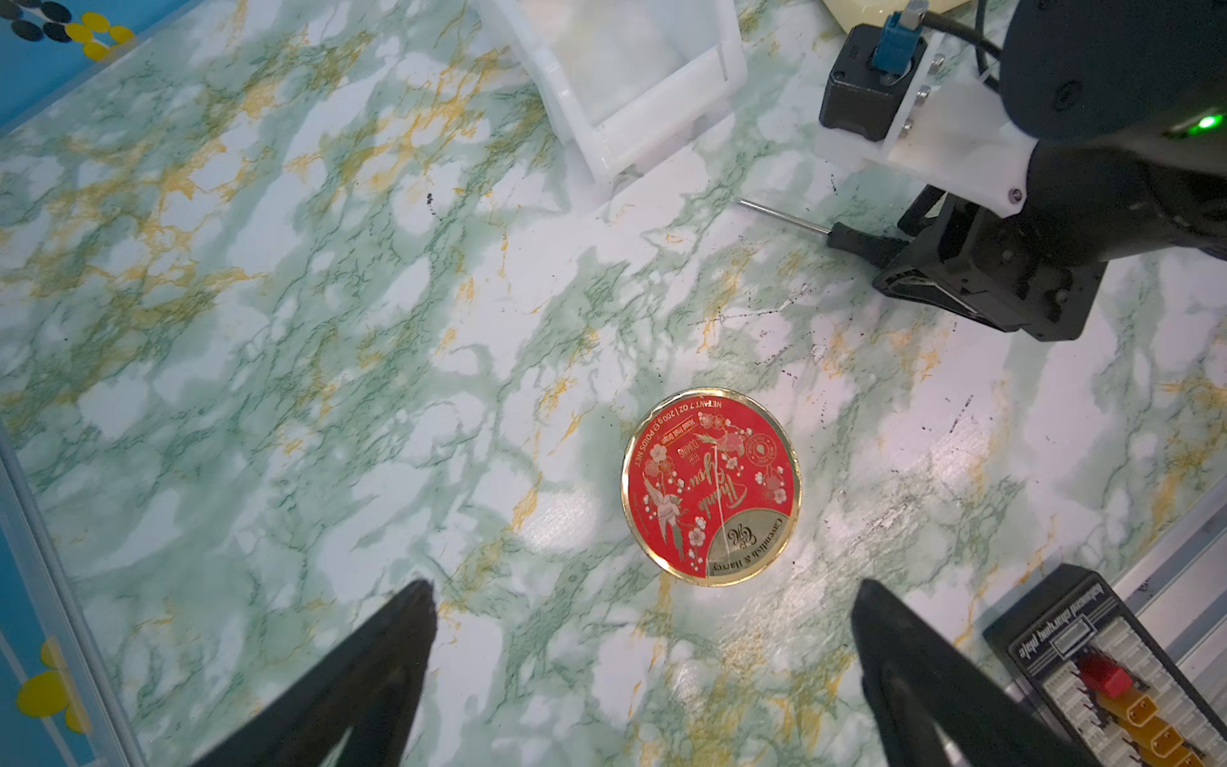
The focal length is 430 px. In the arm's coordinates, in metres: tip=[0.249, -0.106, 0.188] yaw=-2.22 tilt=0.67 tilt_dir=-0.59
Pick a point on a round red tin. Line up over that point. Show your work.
Round red tin: at (709, 464)
Where the gripper would land: (645, 514)
Error right in the picture ≈ 0.035 m
Error up in the picture ≈ 0.024 m
Picture right, in the arm's axes = (cos(yaw), sin(yaw)) = (cos(-2.22), sin(-2.22)) = (-0.605, -0.797)
Picture up, in the arm's axes = (-sin(yaw), cos(yaw)) = (0.797, -0.605)
Move = error right × picture right + error up × picture up = 0.035 × (-0.605, -0.797) + 0.024 × (0.797, -0.605) = (-0.002, -0.042) m
Target = tip + move = (0.249, -0.106) + (-0.002, -0.042) = (0.247, -0.148) m
Length of the move = √((-0.002)² + (-0.042)²) = 0.042 m
Already lined up (within 0.02 m)? 0.042 ≥ 0.02, so no
